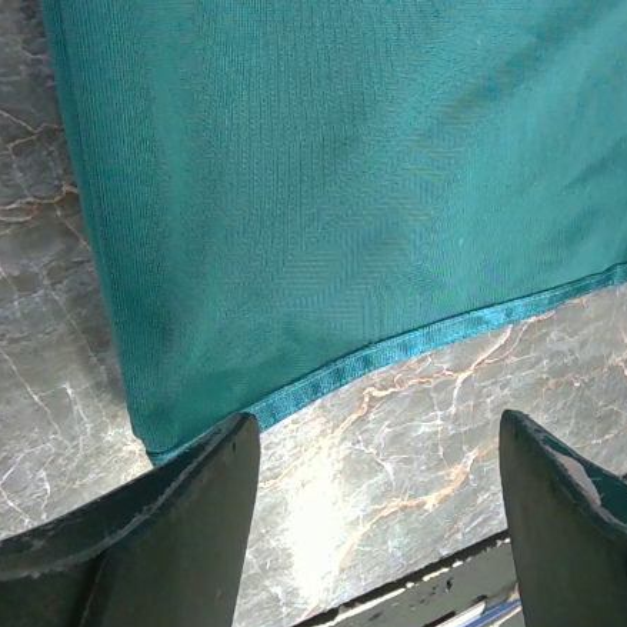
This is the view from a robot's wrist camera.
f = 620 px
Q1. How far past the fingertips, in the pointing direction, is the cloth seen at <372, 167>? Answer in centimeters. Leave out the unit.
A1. 7.6

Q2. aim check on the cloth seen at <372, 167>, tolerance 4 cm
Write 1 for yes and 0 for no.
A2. 1

